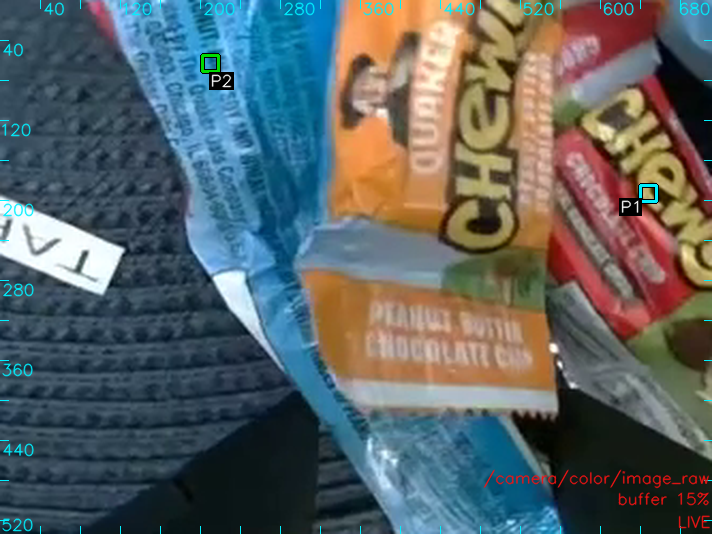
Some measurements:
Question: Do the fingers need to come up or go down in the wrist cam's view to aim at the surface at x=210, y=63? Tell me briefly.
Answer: Shift up, then it points at the surface at x=210, y=63.

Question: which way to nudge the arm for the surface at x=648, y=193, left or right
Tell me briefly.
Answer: For the surface at x=648, y=193, it's right.

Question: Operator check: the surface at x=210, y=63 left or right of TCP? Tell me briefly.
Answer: I'd say left.

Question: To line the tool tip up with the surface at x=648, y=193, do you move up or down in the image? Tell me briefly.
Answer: Up.

